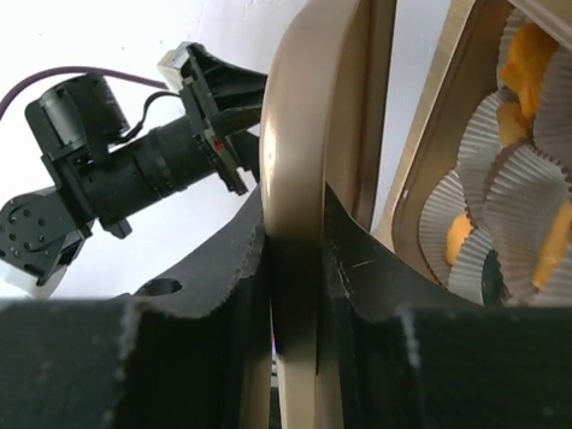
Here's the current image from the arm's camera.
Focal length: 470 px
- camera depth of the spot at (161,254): 80.4cm.
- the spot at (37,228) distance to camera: 38.6cm.
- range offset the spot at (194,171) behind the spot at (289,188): 29.5cm.
